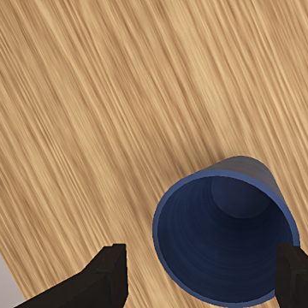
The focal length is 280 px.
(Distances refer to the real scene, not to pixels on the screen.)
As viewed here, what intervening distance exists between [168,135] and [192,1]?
0.097 metres

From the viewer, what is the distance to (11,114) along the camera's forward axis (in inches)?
11.10

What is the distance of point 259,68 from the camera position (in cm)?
18.2

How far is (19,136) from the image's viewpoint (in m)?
0.284

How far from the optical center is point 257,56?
7.15 inches

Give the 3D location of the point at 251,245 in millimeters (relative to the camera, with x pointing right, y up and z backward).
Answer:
(63, -59, -173)

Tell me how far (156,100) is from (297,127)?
4.18 inches

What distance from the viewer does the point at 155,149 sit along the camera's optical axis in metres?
0.228

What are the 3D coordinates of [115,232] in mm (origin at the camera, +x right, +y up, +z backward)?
(-33, -71, -262)

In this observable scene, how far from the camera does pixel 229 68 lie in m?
0.191

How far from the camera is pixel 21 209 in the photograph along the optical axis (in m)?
0.304

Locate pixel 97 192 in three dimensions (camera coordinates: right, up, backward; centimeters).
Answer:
(-4.9, -3.4, -26.1)

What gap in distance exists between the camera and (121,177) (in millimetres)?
248

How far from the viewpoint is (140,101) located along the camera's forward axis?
22.5 cm
